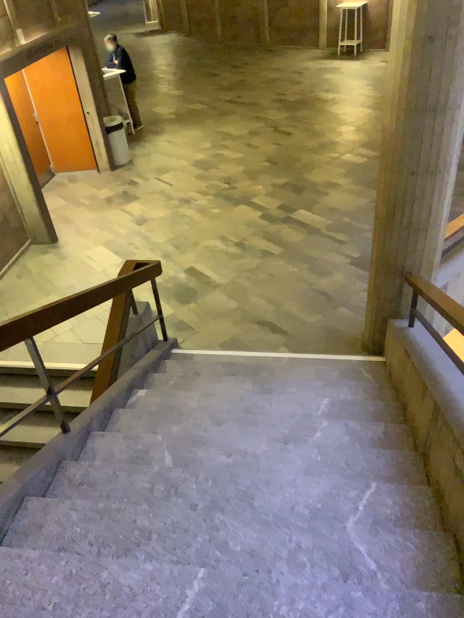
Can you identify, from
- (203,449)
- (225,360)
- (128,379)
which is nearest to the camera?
(203,449)

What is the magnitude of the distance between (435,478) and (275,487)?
2.56 ft

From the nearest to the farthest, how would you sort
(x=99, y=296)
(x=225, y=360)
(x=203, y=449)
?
(x=203, y=449) → (x=99, y=296) → (x=225, y=360)

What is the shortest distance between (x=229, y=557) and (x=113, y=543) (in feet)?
1.62

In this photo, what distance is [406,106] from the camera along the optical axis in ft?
11.1

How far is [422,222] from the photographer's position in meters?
3.69

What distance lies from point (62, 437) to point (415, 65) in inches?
123

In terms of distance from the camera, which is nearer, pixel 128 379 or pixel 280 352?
pixel 128 379

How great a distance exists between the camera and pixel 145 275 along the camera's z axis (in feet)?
12.5

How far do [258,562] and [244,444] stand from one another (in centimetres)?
100

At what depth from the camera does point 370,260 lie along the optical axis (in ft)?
13.7

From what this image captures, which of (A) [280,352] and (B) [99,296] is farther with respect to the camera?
(A) [280,352]

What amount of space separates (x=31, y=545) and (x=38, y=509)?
0.81ft

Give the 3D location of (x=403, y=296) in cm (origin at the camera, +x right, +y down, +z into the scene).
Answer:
(138, -4, 409)

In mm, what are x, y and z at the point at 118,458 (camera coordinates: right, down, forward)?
(-622, 865, 2838)

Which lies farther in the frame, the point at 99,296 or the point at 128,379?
the point at 128,379

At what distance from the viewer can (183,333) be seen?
192 inches

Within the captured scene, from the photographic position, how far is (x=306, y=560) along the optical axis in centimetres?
202

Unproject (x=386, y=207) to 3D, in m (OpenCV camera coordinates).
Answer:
(1.16, -0.71, 3.82)

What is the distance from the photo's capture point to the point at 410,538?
2.16 m

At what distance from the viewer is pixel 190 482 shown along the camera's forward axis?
2.60 meters

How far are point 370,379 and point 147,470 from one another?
6.69 ft

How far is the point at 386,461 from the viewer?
277 centimetres
